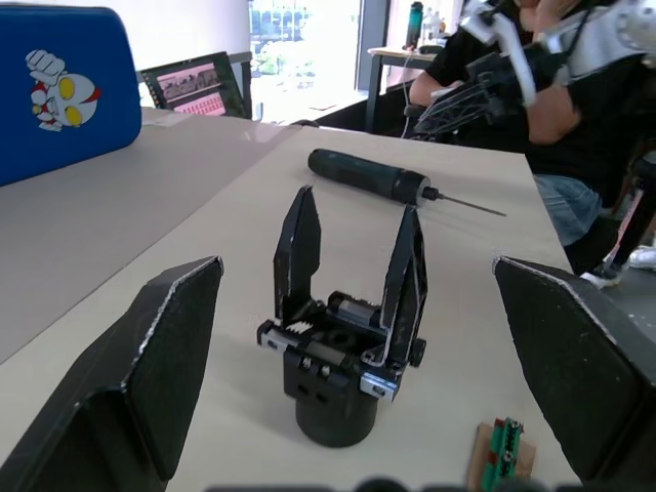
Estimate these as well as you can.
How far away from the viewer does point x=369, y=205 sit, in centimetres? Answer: Estimated at 48.3 cm.
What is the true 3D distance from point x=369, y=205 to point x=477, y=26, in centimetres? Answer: I get 21.2 cm.
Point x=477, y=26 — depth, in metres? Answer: It's about 0.377 m away.
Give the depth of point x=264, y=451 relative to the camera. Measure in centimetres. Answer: The camera is 22.0 cm from point x=264, y=451.
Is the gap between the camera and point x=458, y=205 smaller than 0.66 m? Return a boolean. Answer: True
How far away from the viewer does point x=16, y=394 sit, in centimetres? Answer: 24.7 cm, roughly.
